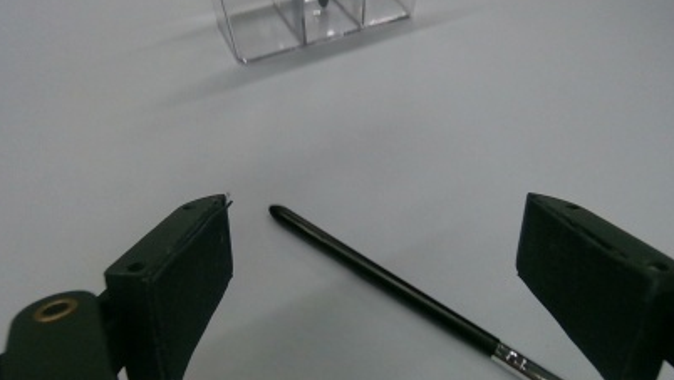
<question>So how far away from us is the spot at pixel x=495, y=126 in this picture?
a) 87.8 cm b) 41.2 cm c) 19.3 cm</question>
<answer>c</answer>
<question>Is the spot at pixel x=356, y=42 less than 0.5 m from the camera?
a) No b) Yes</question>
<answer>b</answer>
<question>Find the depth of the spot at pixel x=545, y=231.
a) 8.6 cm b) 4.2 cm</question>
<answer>a</answer>
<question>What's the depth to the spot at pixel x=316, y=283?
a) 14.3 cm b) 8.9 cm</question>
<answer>a</answer>
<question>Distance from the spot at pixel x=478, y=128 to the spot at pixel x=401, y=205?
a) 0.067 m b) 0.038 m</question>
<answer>a</answer>
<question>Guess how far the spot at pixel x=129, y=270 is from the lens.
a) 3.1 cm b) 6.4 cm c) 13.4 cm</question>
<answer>b</answer>
